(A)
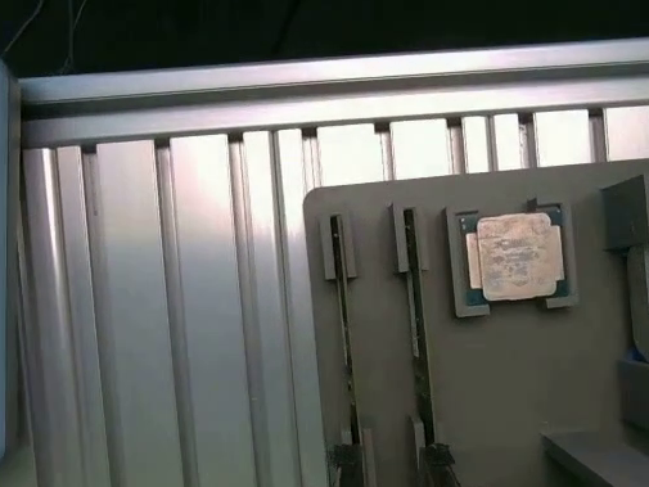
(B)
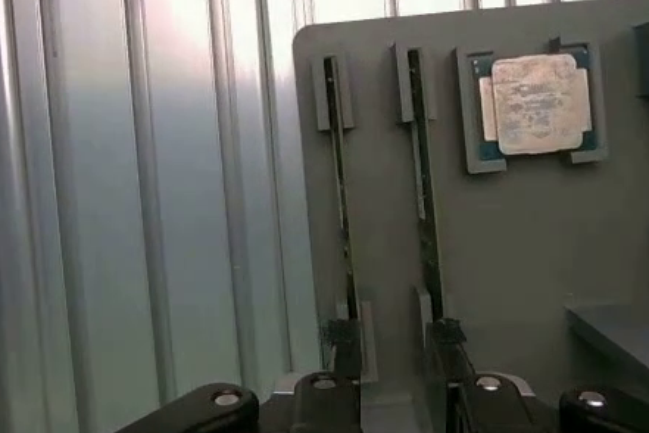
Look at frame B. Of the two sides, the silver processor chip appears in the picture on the right.
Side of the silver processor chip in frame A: right.
